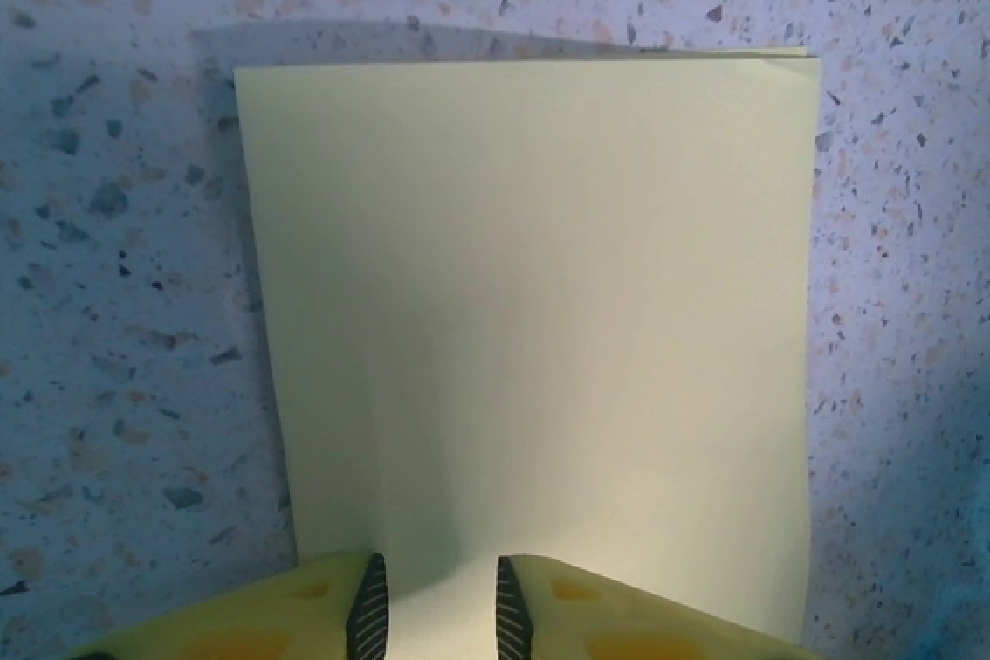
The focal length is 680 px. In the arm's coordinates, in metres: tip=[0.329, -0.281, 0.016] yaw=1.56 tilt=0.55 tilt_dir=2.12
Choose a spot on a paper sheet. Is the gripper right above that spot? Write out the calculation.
Paper sheet: at (533, 268)
Where the gripper would land: (425, 569)
Gap right in the picture ~ 0.017 m
Gap up in the picture ~ 0.042 m
Picture right, in the arm's axes = (cos(yaw), sin(yaw)) = (cos(1.56), sin(1.56)) = (0.011, 1.000)
Picture up, in the arm's axes = (-sin(yaw), cos(yaw)) = (-1.000, 0.011)
Move = gap right * picture right + gap up * picture up = 0.017 * (0.011, 1.000) + 0.042 * (-1.000, 0.011) = (-0.042, 0.017) m
Target = tip + move = (0.329, -0.281) + (-0.042, 0.017) = (0.287, -0.264) m
Length of the move = sqrt((-0.042)**2 + 0.017**2) = 0.045 m
Lined up (within 0.02 m)? 0.045 >= 0.02, so no
